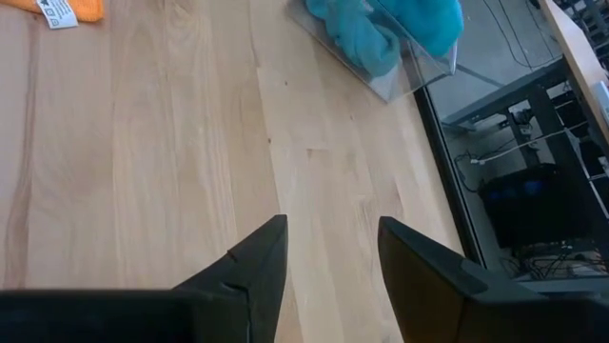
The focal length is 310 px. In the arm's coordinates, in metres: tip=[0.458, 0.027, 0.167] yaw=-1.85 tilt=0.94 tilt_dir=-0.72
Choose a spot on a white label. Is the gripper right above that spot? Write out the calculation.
White label: pixel (58, 17)
Going straight down, the gripper lands at: (207, 280)
Gap right in the picture ~ -0.149 m
Gap up in the picture ~ 0.183 m
Picture right, in the arm's axes = (cos(yaw), sin(yaw)) = (cos(-1.85), sin(-1.85)) = (-0.276, -0.961)
Picture up, in the arm's axes = (-sin(yaw), cos(yaw)) = (0.961, -0.276)
Move = gap right * picture right + gap up * picture up = -0.149 * (-0.276, -0.961) + 0.183 * (0.961, -0.276) = (0.217, 0.093) m
New position = tip + move = (0.458, 0.027) + (0.217, 0.093) = (0.675, 0.120) m
Length of the move = sqrt(0.217**2 + 0.093**2) = 0.236 m
Lined up (within 0.02 m)? 0.236 >= 0.02, so no
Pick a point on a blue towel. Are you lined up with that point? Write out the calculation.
Blue towel: pixel (368, 43)
Going straight down, the gripper lands at: (207, 280)
Gap right in the picture ~ 0.150 m
Gap up in the picture ~ 0.296 m
Picture right, in the arm's axes = (cos(yaw), sin(yaw)) = (cos(-1.85), sin(-1.85)) = (-0.276, -0.961)
Picture up, in the arm's axes = (-sin(yaw), cos(yaw)) = (0.961, -0.276)
Move = gap right * picture right + gap up * picture up = 0.150 * (-0.276, -0.961) + 0.296 * (0.961, -0.276) = (0.243, -0.226) m
New position = tip + move = (0.458, 0.027) + (0.243, -0.226) = (0.701, -0.199) m
Length of the move = sqrt(0.243**2 + (-0.226)**2) = 0.332 m
Lined up (within 0.02 m)? 0.332 >= 0.02, so no
